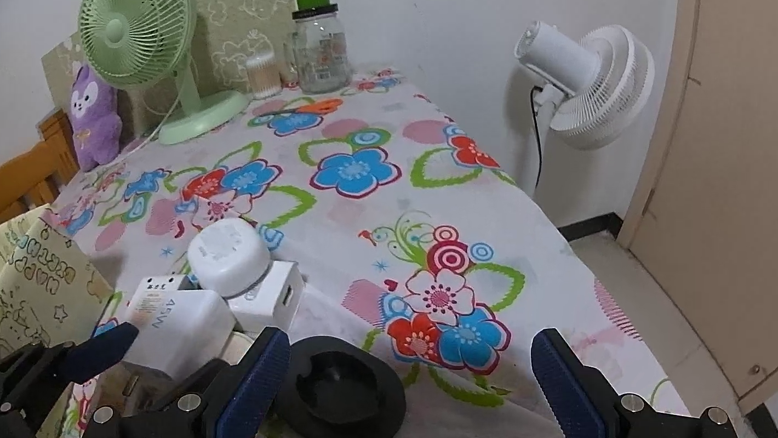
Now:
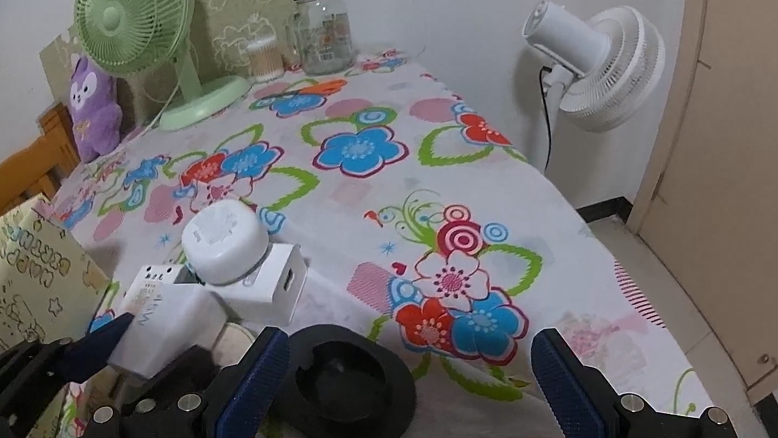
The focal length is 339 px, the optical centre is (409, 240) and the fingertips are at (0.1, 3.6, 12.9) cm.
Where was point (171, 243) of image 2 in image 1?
[173, 255]
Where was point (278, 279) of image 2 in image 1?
[278, 294]
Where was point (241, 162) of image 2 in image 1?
[241, 179]
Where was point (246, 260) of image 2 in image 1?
[248, 276]
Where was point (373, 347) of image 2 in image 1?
[367, 357]
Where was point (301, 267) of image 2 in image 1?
[299, 283]
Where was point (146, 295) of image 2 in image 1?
[151, 304]
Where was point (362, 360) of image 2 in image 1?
[356, 369]
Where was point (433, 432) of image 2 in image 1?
[423, 435]
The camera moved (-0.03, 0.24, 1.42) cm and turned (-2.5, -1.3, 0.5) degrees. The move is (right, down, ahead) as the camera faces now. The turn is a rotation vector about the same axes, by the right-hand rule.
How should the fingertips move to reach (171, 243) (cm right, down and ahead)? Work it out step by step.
Same point in image 1: (173, 255)
Lens distortion: large, but it mostly cancels out here
Without the rotation = (173, 255) rotated by (2.5, 1.3, -0.5) degrees = (185, 242)
Parallax in x = 185 - 171 = 14 px
Pixels from centre = 185 - 409 = -224 px
Depth = (focal length * move right - pixels from centre * move ahead) / parallax = (339 * (-0.03) - (-224) * 1.42) / 14 = (-10.17 - (-318.08)) / 14 = 307.91 / 14 = 22.0 cm
Right of the camera ~ -19.0 cm
Down from the camera ~ 0.2 cm
From the fingertips = (right, down, depth) - fingertips = (-19.0, 0.2, 22.0) - (0.1, 3.6, 12.9) = (-19.1, -3.4, 9.1) cm
Between the fingers? no
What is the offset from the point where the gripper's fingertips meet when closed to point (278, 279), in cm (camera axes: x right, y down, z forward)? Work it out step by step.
Same point in image 1: (278, 294)
Lens distortion: small
Without the rotation = (278, 294) rotated by (2.5, 1.3, -0.5) degrees = (288, 280)
Parallax in x = 288 - 278 = 10 px
Pixels from centre = 288 - 409 = -121 px
Depth = (focal length * move right - pixels from centre * move ahead) / parallax = (339 * (-0.03) - (-121) * 1.42) / 10 = (-10.17 - (-171.82)) / 10 = 161.65 / 10 = 16.2 cm
Right of the camera ~ -6.7 cm
Down from the camera ~ 2.0 cm
From the fingertips = (right, down, depth) - fingertips = (-6.7, 2.0, 16.2) - (0.1, 3.6, 12.9) = (-6.8, -1.6, 3.3) cm
Between the fingers? no
